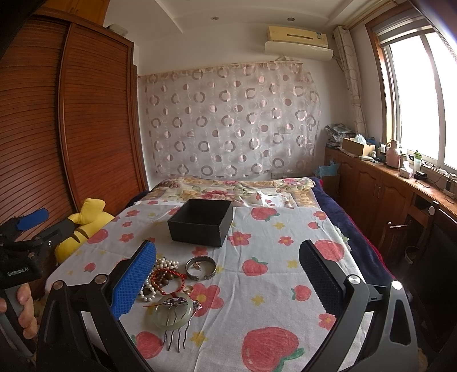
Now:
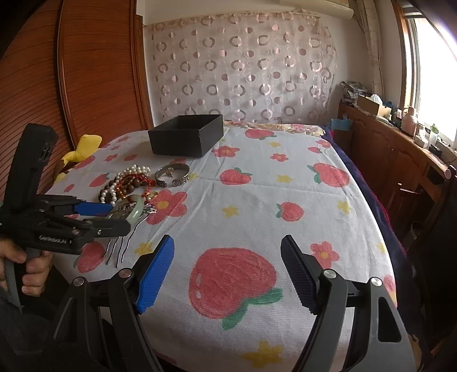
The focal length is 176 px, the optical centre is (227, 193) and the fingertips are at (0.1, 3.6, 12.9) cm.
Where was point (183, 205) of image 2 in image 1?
[219, 298]
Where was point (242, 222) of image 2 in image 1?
[269, 307]
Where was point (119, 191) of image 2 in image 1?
[156, 285]
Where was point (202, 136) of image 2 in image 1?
[221, 230]
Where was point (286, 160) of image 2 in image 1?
[291, 243]
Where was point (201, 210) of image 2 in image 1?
[235, 301]
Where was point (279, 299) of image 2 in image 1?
[302, 354]
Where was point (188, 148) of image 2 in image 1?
[208, 240]
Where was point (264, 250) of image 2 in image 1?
[287, 325]
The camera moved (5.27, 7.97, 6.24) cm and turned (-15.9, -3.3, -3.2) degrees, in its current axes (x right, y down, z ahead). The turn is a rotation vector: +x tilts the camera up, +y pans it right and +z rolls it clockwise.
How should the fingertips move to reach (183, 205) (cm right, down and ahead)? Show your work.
Same point in image 1: (219, 298)
Lens distortion: significant, but it mostly cancels in the depth
Without the rotation = (219, 298) rotated by (15.9, 3.3, 3.2) degrees = (226, 240)
Disparity in x = 226 - 183 = 43 px
Pixels from centre = 226 - 227 = -1 px
Depth = (focal length * move right - pixels from centre * move ahead) / disparity = (176 * 5.27 - (-1) * 6.24) / 43 = (927.52 - (-6.24)) / 43 = 933.76 / 43 = 21.7 cm
Right of the camera = (x - centre x) * depth / focal length = (183 - 227) * 21.7 / 176 = -5.4 cm
Down from the camera = (y - centre y) * depth / focal length = (205 - 193) * 21.7 / 176 = 1.5 cm
Offset = (right, down, depth) - fingertips = (-5.4, 1.5, 21.7) - (0.1, 3.6, 12.9) = (-5.5, -2.1, 8.8) cm
Between the fingers? no
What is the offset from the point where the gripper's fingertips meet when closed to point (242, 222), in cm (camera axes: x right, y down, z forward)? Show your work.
Same point in image 1: (269, 307)
Lens distortion: too large to triangulate
Depth ≈ 19.9 cm
Right of the camera = (x - centre x) * depth / focal length = (242 - 227) * 19.9 / 176 = 1.7 cm
Down from the camera = (y - centre y) * depth / focal length = (222 - 193) * 19.9 / 176 = 3.3 cm
Offset = (right, down, depth) - fingertips = (1.7, 3.3, 19.9) - (0.1, 3.6, 12.9) = (1.6, -0.3, 7.0) cm
Between the fingers? no
